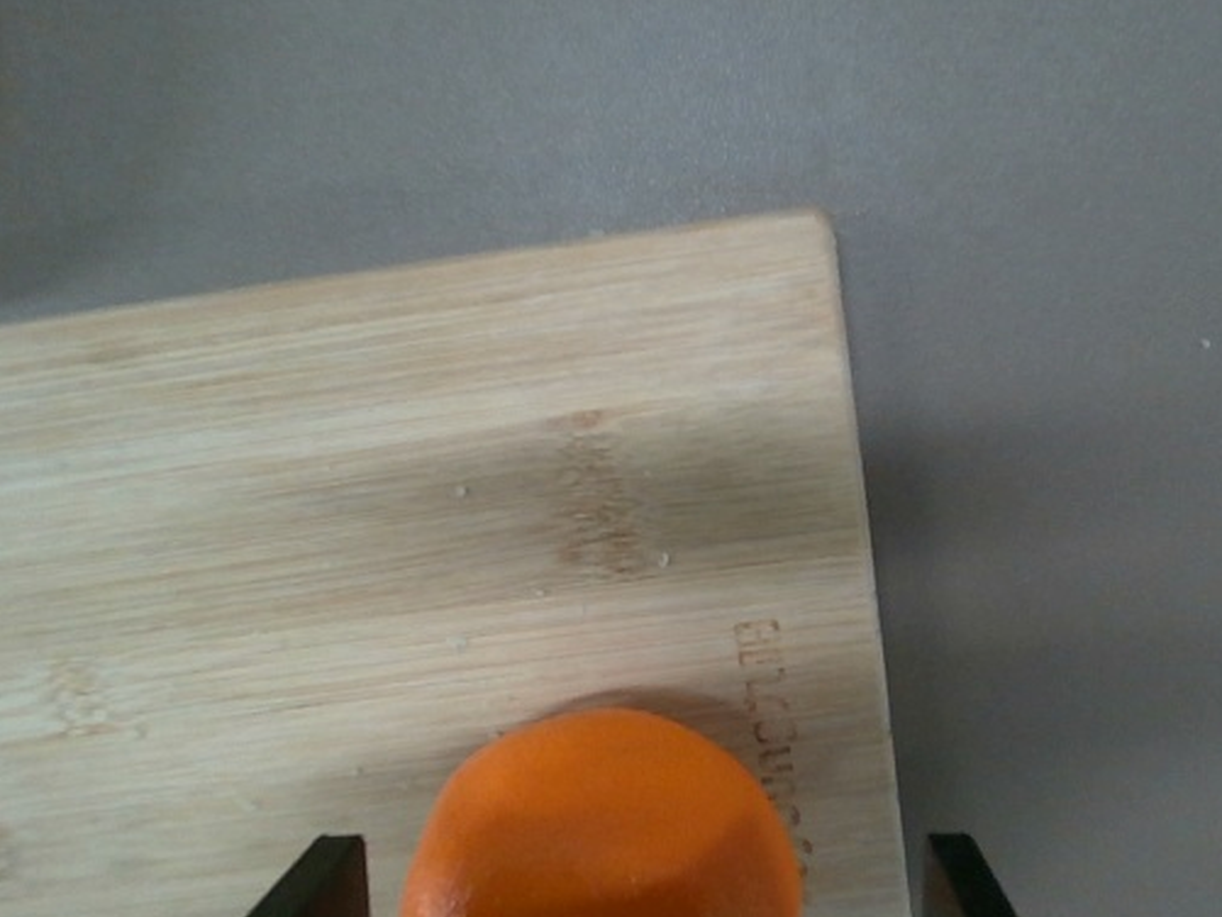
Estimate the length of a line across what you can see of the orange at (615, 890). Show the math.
Real size ~ 7.2 cm
Edges: (406, 890), (801, 890)
Size in the image = 801 - 406 = 395 px
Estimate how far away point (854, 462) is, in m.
0.201
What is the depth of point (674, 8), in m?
0.197
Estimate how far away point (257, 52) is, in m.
0.198
